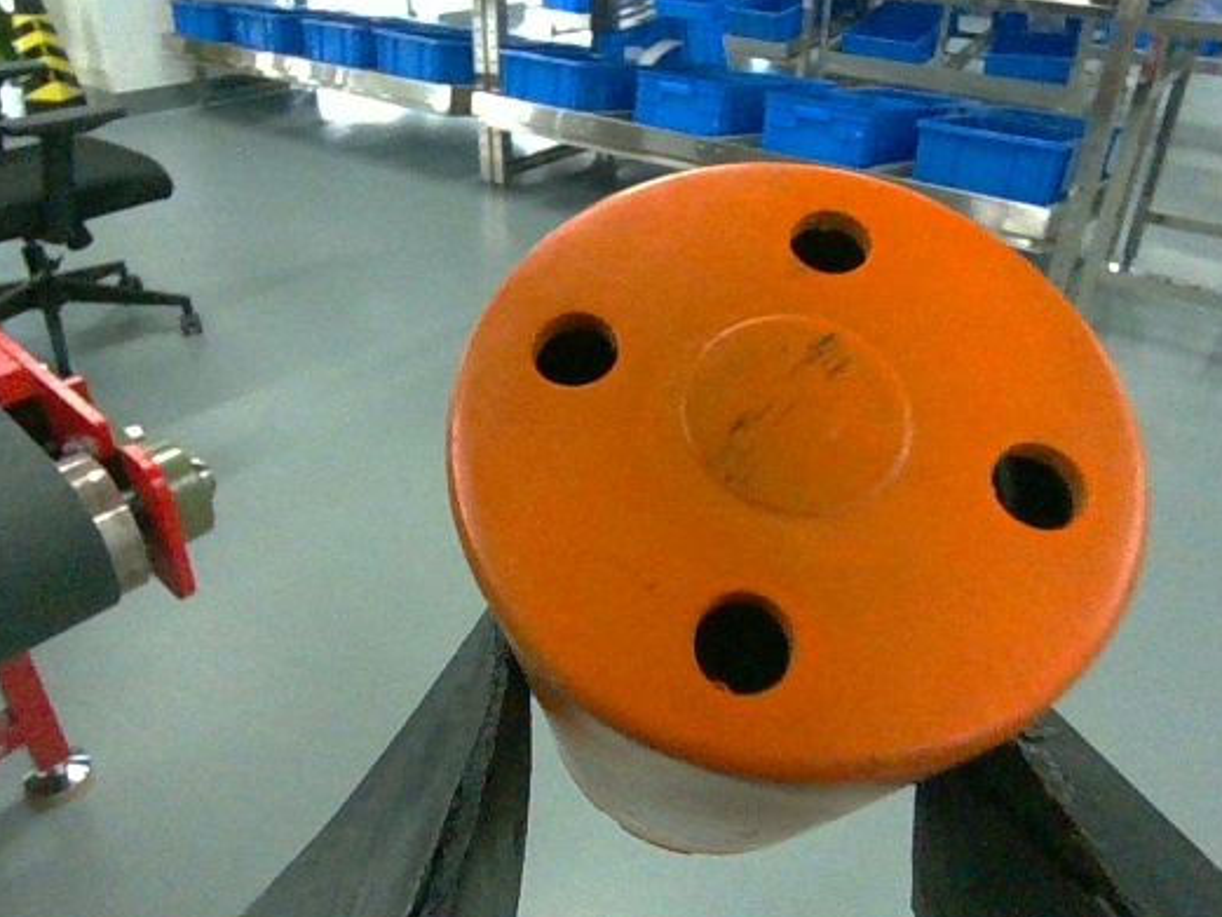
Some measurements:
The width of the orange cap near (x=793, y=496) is 4.7 cm.
